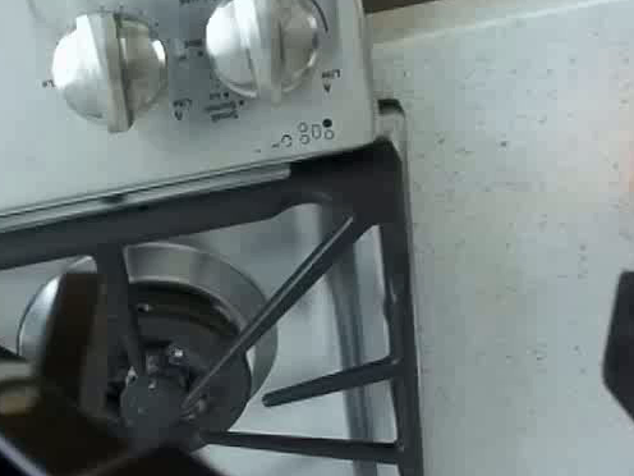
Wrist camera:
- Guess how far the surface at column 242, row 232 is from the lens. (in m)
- roughly 0.51 meters
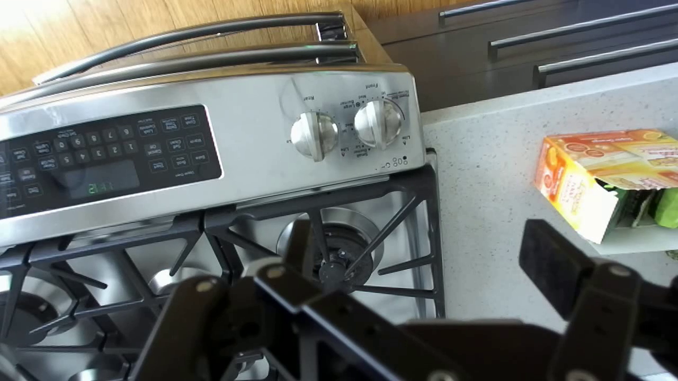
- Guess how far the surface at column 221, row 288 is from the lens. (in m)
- roughly 0.11 meters
